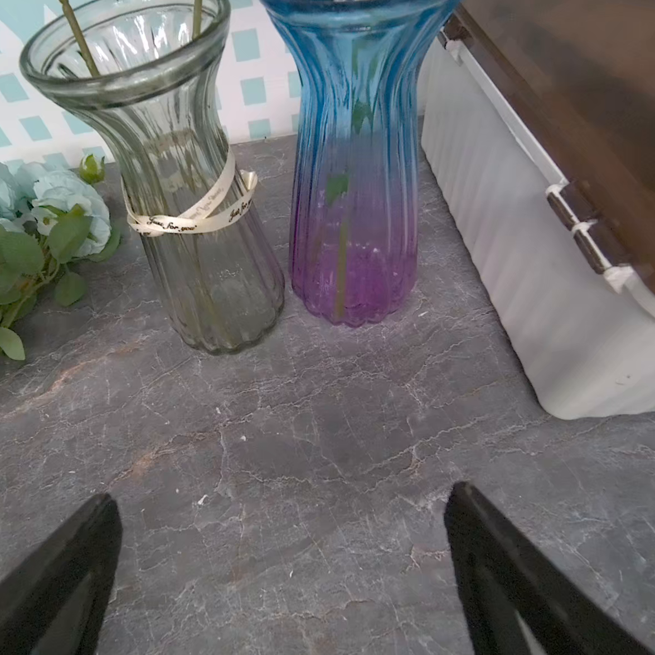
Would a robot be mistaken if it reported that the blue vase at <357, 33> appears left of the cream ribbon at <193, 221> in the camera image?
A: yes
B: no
A
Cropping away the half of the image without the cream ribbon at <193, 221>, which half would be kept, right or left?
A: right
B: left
B
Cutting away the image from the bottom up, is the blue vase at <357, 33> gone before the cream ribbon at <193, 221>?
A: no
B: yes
A
